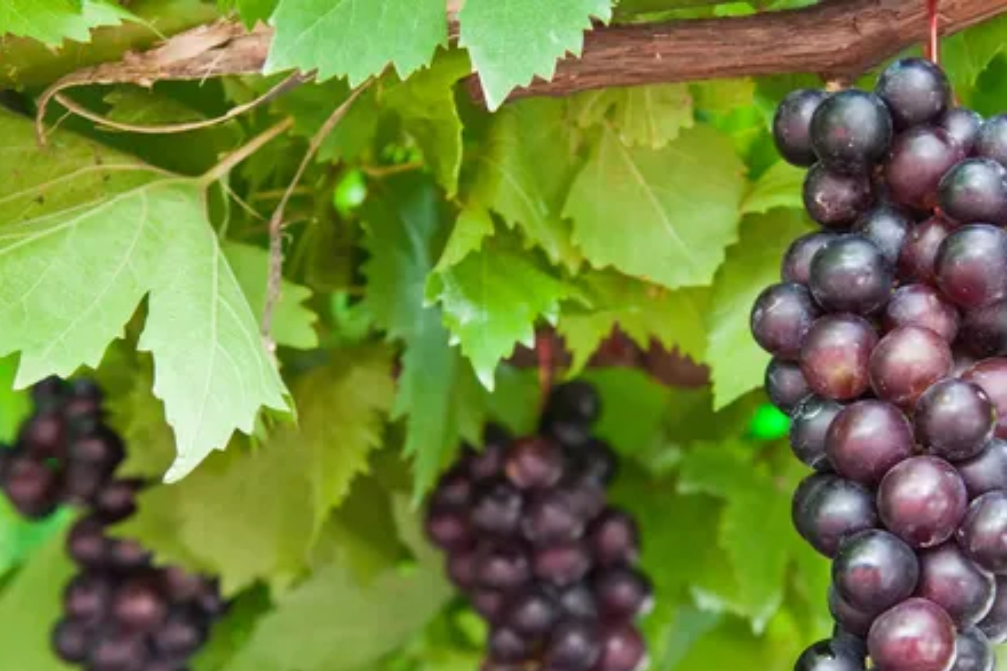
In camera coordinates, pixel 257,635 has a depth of 91.8 cm.
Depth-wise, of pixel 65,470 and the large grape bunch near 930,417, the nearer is the large grape bunch near 930,417.
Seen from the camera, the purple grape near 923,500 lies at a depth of 50.9 cm.
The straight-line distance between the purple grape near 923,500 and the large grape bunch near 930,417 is 2.1 cm.
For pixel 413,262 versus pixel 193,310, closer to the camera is pixel 193,310.
